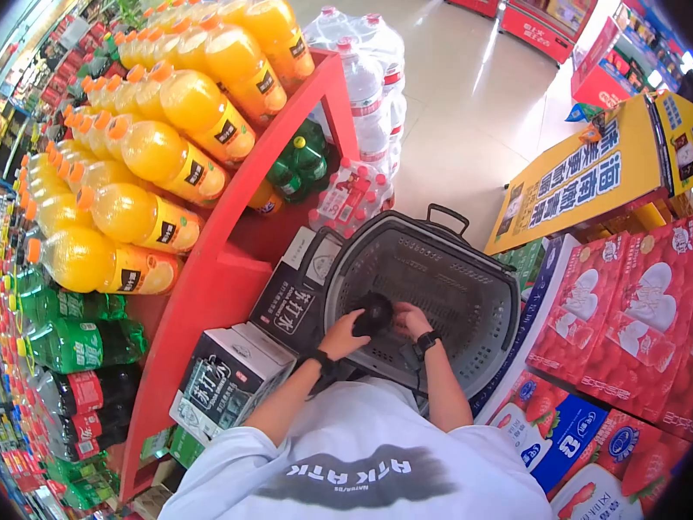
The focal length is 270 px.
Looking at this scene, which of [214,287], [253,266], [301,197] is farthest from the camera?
[301,197]

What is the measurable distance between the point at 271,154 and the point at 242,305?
1.352 ft

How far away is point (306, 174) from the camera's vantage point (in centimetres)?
75.1

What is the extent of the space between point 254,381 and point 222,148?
0.477 meters

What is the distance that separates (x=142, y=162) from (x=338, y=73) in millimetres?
441

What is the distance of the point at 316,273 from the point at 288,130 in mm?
412

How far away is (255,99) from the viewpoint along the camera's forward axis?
37.5 cm

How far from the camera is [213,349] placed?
0.540 meters

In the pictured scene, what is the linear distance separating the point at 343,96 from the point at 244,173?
335mm

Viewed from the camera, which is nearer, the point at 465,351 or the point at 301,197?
the point at 465,351

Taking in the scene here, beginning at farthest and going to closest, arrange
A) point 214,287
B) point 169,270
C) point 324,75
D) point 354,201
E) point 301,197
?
point 301,197
point 354,201
point 214,287
point 324,75
point 169,270

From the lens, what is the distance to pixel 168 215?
33.8 cm

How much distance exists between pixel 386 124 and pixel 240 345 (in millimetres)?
833

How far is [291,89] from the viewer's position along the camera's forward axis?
1.462ft

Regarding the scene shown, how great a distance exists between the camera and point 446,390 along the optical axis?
0.441 metres

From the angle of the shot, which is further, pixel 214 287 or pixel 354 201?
pixel 354 201

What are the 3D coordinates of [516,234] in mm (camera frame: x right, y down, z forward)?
(667, -96, 880)

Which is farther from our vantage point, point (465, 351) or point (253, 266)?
point (465, 351)

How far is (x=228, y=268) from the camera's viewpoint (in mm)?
538

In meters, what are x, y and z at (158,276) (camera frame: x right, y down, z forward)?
(-0.318, 0.031, 0.369)

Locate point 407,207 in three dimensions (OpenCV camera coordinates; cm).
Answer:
(30.7, -26.3, 130.0)

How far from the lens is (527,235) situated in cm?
78.2

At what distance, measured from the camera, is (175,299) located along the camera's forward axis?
41.0cm
